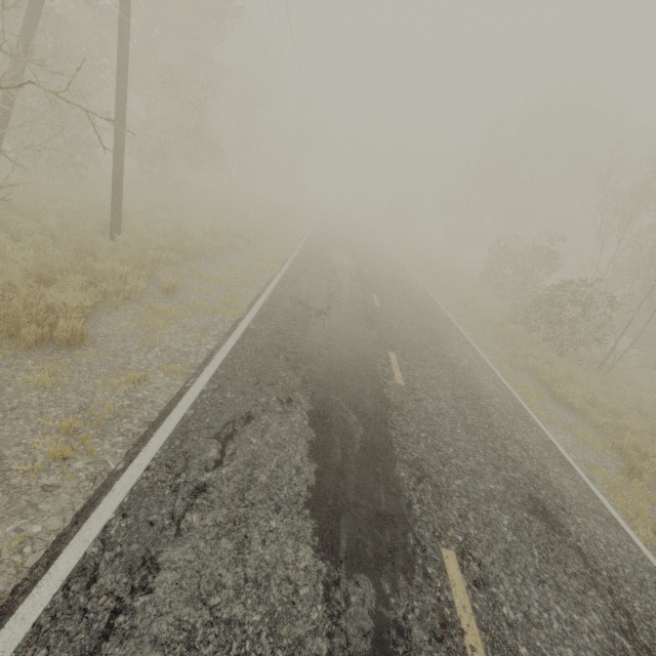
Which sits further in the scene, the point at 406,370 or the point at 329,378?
the point at 406,370

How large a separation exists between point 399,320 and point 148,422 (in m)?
8.29

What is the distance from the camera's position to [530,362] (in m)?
11.3

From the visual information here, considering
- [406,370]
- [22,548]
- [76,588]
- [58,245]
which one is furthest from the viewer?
[58,245]

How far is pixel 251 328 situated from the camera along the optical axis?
7391 mm

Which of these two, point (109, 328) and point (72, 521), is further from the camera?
point (109, 328)

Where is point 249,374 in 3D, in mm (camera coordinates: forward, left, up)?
(5762, 1377, -819)

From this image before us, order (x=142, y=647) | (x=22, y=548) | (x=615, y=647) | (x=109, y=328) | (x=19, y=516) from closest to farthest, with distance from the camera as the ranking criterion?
(x=142, y=647) < (x=22, y=548) < (x=19, y=516) < (x=615, y=647) < (x=109, y=328)

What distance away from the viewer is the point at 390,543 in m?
3.63

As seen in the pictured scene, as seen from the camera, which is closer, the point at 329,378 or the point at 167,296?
the point at 329,378

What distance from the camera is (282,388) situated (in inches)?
222

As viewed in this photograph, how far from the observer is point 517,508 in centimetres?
476

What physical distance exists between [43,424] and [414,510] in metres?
4.64

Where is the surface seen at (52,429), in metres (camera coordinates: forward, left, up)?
(3.90, 3.27, -1.21)

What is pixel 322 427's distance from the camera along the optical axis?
197 inches

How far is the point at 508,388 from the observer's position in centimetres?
895

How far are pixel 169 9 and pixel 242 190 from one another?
13.1m

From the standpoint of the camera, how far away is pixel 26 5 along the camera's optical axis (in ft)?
35.0

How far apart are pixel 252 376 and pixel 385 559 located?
3.37 meters

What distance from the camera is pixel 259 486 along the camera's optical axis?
382 cm

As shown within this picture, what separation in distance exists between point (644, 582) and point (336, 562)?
173 inches

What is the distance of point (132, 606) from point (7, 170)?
16.6 metres
